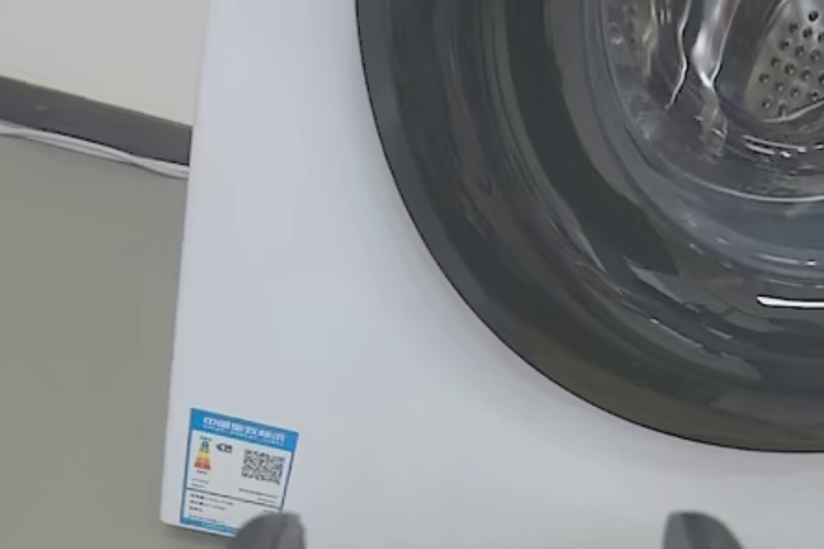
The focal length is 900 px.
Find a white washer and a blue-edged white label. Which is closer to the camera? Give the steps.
White washer: at (563, 347), depth ≈ 48.4 cm
Blue-edged white label: at (242, 455), depth ≈ 57.4 cm
Compare the depths: 48.4 < 57.4
Answer: white washer
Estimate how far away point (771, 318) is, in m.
0.488
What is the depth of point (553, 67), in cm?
40.4
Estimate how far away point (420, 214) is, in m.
0.432
